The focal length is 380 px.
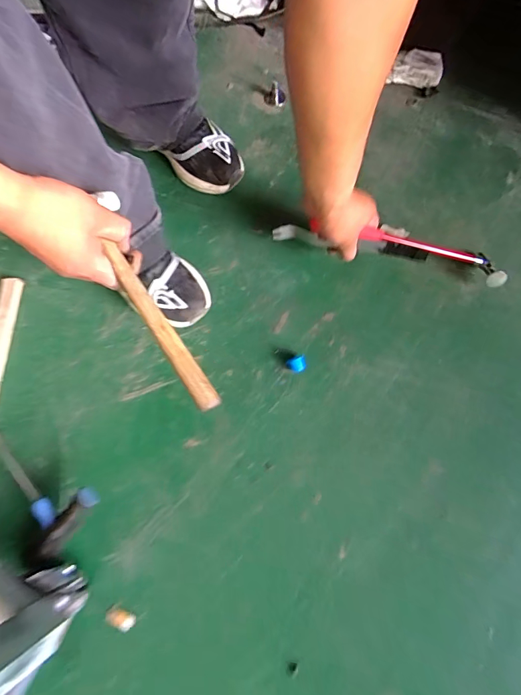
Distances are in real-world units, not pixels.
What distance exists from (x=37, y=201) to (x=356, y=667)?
0.618 metres

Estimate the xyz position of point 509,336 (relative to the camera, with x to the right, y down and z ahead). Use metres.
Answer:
(0.389, -0.017, 0.601)

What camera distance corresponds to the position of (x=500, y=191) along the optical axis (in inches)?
26.45

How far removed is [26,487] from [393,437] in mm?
521

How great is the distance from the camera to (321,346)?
23.64 inches

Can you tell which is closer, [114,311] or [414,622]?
[414,622]

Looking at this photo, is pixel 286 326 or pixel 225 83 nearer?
pixel 286 326

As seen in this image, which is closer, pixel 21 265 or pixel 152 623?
pixel 152 623

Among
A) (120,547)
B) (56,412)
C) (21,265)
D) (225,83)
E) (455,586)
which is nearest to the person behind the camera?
(455,586)

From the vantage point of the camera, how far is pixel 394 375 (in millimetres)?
577

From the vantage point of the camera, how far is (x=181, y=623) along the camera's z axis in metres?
0.492

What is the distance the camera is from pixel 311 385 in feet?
1.902

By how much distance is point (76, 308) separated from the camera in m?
0.636

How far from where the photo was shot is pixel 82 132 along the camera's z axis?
0.410 metres

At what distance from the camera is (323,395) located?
1.886 ft

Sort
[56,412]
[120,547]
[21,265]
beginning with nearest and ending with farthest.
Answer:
[120,547]
[56,412]
[21,265]

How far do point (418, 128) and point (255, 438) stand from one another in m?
0.642

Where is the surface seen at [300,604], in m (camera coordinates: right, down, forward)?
(0.050, 0.325, 0.484)

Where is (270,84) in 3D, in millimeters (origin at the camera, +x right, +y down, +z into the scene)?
(19, -522, 762)

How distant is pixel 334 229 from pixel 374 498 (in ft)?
1.210

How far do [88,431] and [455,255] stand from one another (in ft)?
2.127

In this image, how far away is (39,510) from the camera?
506mm

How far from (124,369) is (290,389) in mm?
259
